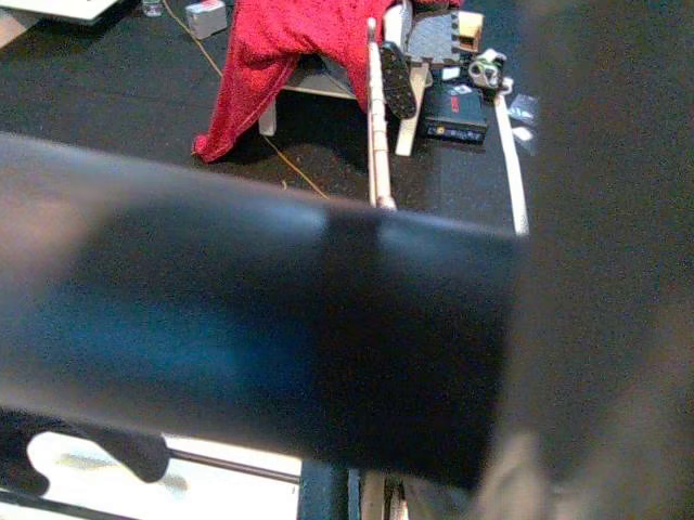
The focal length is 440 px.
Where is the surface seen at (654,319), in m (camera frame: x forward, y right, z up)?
(0.066, 0.046, -0.010)

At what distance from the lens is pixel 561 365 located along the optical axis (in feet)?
0.21

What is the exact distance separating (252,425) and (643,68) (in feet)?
0.28

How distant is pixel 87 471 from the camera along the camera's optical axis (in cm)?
80.6

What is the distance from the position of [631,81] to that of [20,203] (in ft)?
0.33

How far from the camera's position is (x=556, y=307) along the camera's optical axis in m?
0.07

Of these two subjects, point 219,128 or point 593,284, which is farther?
point 219,128

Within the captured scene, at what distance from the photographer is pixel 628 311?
0.07 meters

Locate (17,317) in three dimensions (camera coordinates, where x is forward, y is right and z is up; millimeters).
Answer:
(62, -46, -9)

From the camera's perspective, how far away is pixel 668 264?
67 millimetres

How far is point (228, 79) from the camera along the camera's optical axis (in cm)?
112.1

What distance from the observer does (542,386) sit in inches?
2.47

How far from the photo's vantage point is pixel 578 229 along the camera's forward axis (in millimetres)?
70

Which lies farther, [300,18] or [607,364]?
[300,18]

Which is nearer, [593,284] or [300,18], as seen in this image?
[593,284]

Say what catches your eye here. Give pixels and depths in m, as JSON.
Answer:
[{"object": "rail", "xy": [249, 337], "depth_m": 0.046}]

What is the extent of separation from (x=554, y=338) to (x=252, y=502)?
88.8 cm
